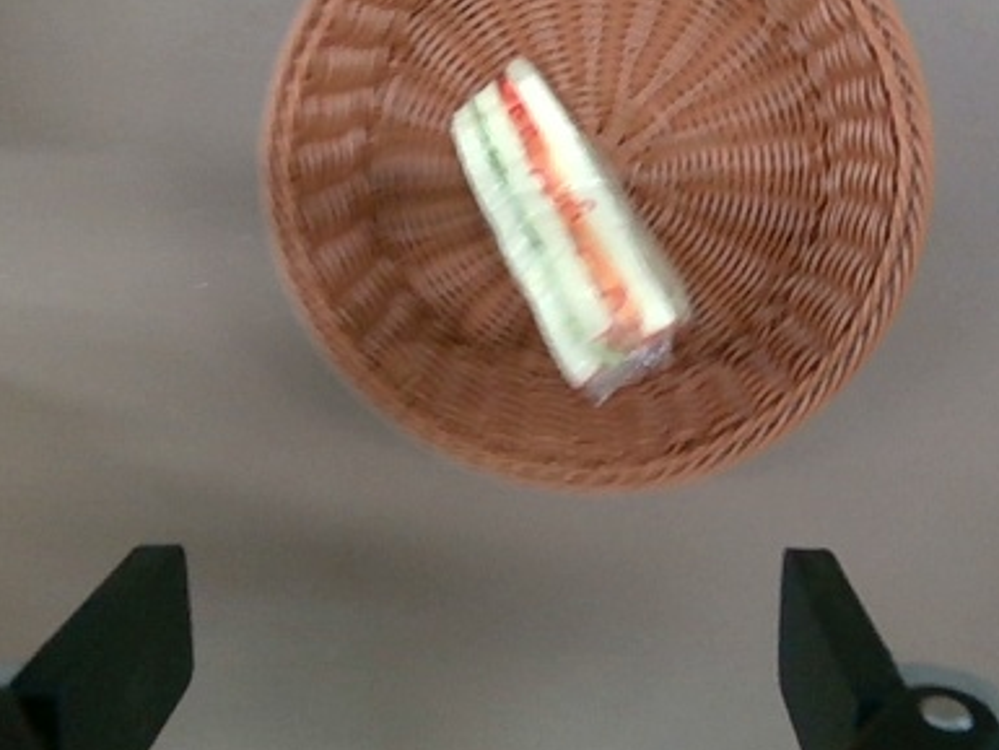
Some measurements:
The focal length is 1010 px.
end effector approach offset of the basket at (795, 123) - 32.4 centimeters.
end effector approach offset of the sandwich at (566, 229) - 24.4 centimeters.
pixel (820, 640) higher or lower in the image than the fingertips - Lower.
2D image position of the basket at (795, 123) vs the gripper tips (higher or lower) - Higher.
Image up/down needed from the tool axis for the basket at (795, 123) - Up.
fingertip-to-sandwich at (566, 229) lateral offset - Right 1.3 centimeters.
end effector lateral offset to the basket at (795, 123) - Right 12.1 centimeters.
